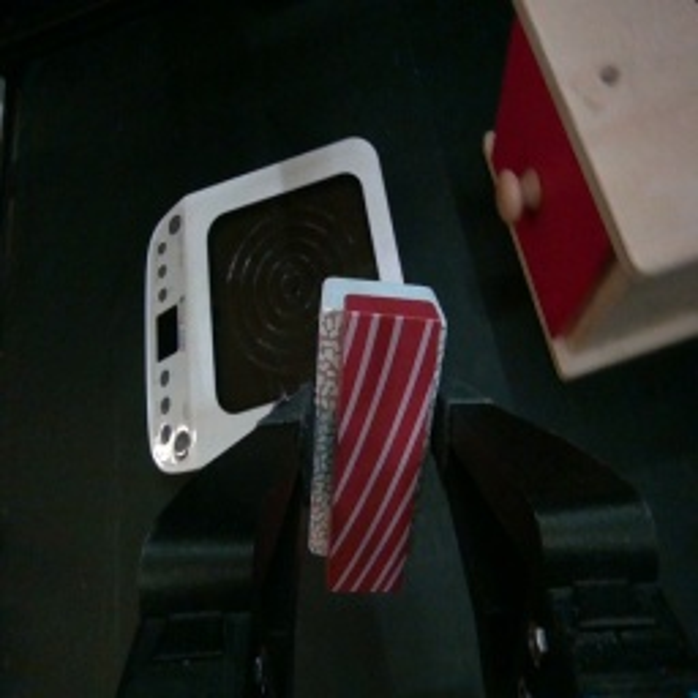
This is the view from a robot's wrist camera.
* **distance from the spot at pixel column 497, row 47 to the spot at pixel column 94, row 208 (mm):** 348
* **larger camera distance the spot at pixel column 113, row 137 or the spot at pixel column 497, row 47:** spot at pixel column 113, row 137
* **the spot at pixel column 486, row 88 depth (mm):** 312
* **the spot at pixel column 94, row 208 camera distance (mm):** 372
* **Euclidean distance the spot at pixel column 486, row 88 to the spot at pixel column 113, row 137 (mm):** 329
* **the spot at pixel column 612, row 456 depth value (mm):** 227
